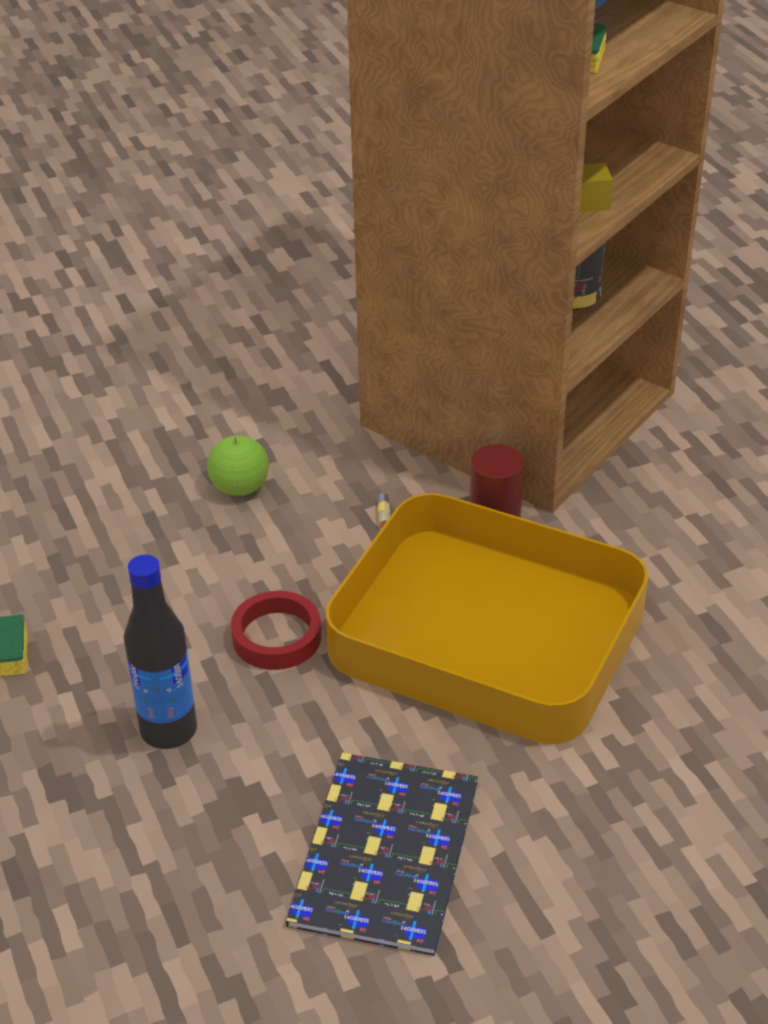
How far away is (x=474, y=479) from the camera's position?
6.152ft

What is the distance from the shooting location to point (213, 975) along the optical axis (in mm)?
1473

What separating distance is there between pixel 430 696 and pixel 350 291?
2.586ft

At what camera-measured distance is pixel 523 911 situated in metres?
1.52

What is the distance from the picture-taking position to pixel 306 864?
1.55m

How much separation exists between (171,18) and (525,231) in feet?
4.92

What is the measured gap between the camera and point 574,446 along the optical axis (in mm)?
2016

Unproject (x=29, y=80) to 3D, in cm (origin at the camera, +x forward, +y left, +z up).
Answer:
(280.8, 61.1, 74.4)

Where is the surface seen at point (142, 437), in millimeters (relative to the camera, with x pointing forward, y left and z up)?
(2061, 306, 94)

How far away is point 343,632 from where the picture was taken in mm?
1792

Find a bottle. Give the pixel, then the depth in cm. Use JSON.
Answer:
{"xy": [158, 661], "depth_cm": 158.9}

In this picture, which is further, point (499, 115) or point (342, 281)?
point (342, 281)

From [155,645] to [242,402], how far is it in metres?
0.60

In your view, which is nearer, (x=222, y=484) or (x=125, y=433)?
(x=222, y=484)

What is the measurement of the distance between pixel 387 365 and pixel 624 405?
0.32m

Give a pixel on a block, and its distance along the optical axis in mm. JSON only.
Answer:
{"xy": [596, 188], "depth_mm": 1768}

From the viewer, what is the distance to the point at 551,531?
183.3cm

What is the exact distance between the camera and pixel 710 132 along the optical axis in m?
2.63

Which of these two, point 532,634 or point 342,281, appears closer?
point 532,634
